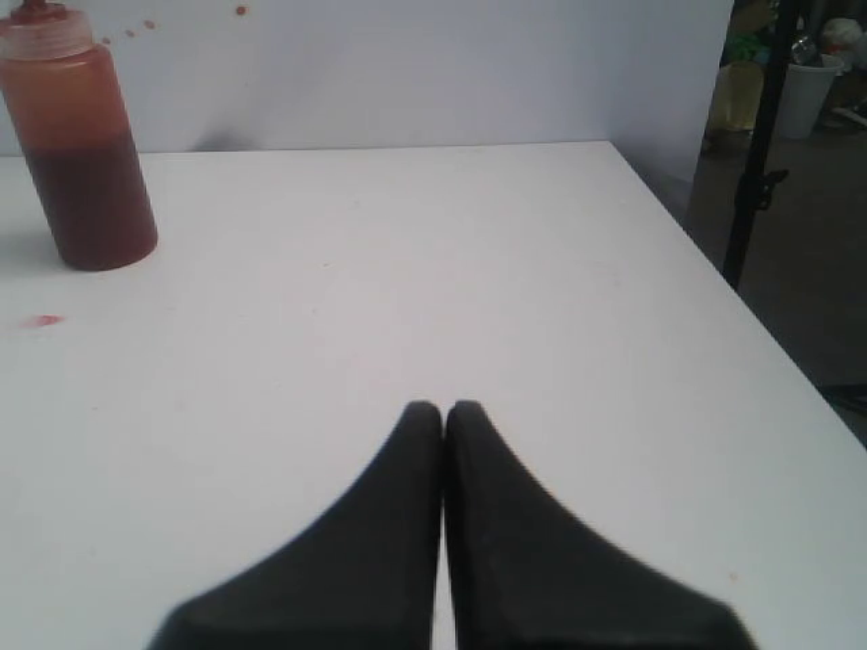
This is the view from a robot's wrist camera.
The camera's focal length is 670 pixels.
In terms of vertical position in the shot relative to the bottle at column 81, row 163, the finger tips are further down.
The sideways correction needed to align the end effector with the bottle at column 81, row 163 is 23.6 centimeters left.
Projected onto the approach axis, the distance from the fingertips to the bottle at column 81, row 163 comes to 36.4 centimeters.
